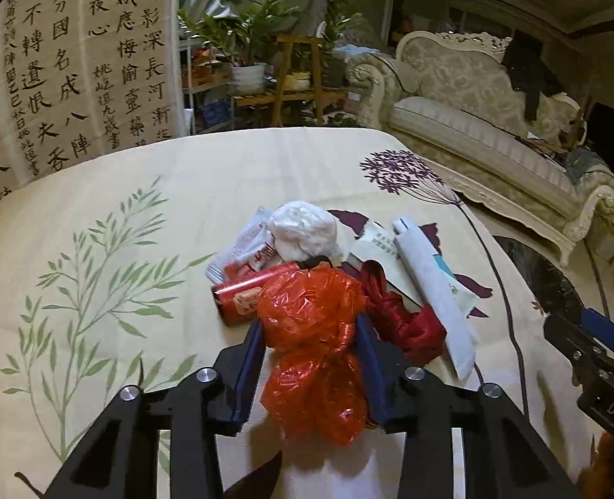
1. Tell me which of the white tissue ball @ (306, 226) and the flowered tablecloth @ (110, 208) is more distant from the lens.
I'd go with the flowered tablecloth.
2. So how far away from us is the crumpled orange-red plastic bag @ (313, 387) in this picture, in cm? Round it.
The camera is 10 centimetres from the crumpled orange-red plastic bag @ (313, 387).
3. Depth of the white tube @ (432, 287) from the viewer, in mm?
139 millimetres, roughly.
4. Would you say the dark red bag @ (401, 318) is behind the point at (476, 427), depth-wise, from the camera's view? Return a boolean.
True
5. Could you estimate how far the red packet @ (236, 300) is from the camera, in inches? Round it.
Somewhere near 5 inches.
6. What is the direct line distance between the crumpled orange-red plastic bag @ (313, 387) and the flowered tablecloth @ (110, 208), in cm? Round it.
My estimate is 25 centimetres.
